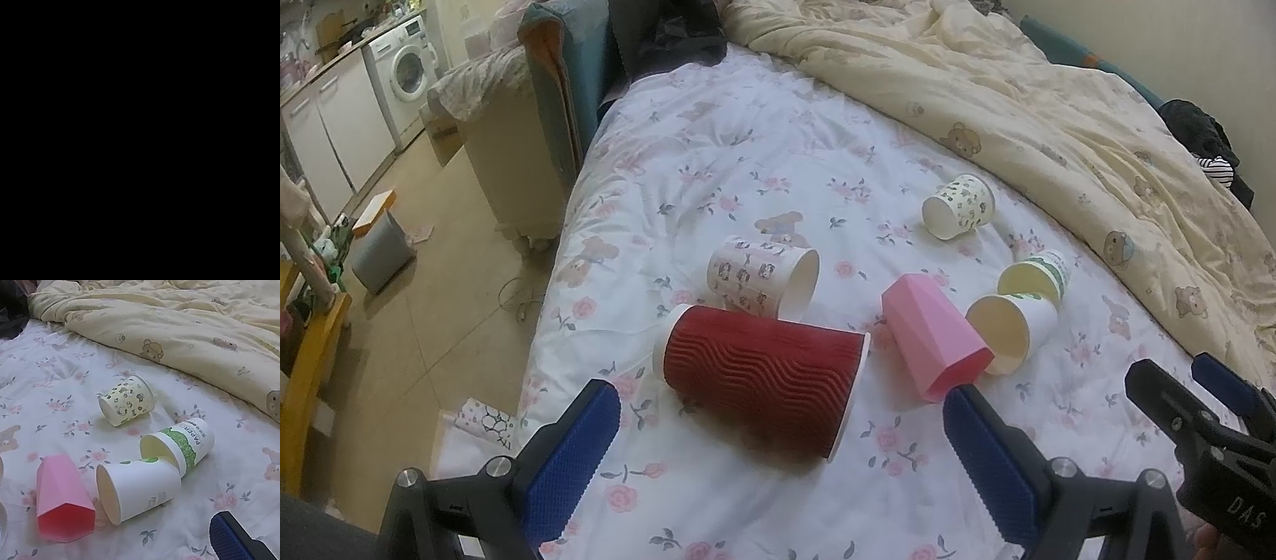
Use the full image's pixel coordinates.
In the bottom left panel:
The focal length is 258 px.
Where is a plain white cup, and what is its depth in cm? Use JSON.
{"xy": [140, 494], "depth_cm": 26.0}
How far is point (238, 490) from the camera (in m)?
0.29
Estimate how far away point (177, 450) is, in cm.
28.7
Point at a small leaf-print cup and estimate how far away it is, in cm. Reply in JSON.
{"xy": [127, 400], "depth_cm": 39.5}
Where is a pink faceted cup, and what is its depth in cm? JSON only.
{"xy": [63, 500], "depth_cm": 25.0}
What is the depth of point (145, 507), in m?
0.27
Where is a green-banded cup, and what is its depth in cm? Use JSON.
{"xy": [179, 446], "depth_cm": 29.2}
